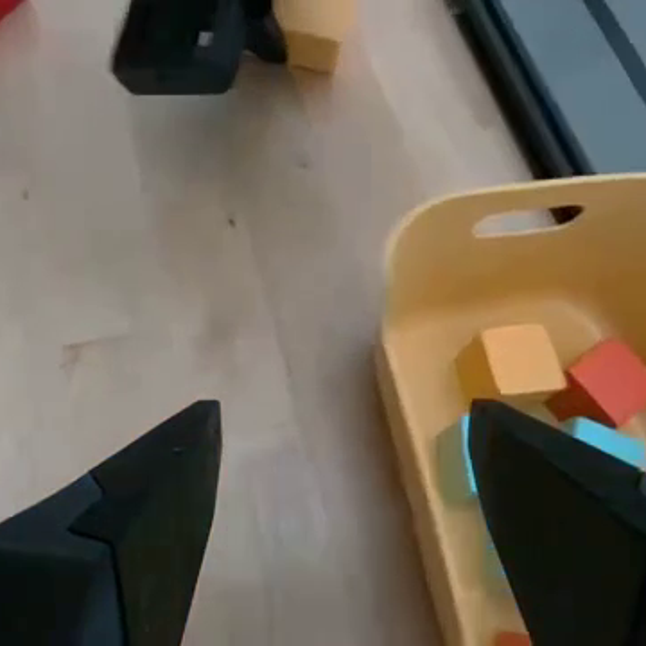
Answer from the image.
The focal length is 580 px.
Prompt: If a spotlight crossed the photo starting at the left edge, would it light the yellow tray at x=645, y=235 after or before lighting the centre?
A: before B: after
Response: B

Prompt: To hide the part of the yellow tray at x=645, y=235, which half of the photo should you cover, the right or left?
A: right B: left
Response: A

